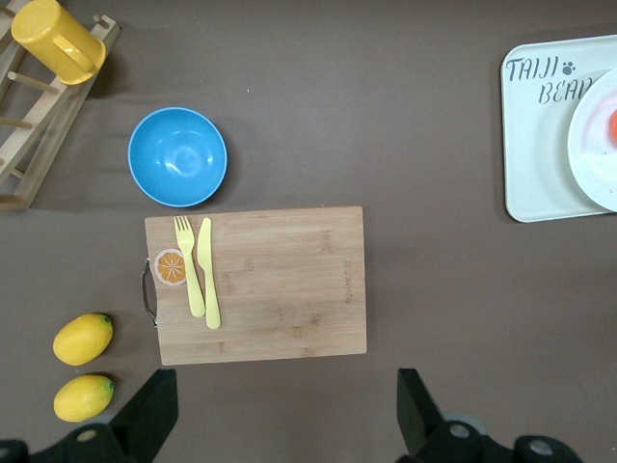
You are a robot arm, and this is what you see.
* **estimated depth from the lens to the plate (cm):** 58
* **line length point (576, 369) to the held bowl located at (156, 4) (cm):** not in view
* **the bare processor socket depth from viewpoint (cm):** bare processor socket not visible
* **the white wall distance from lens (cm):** not found
